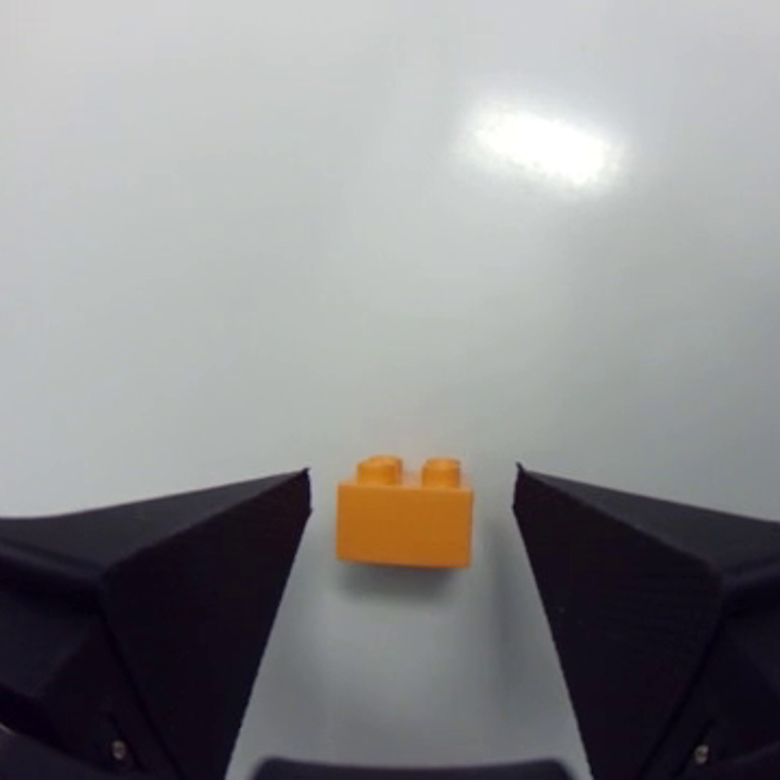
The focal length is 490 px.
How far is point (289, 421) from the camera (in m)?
0.14
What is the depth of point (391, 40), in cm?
15.9
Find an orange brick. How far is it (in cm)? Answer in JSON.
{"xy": [404, 514], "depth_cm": 11.6}
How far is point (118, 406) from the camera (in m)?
0.15
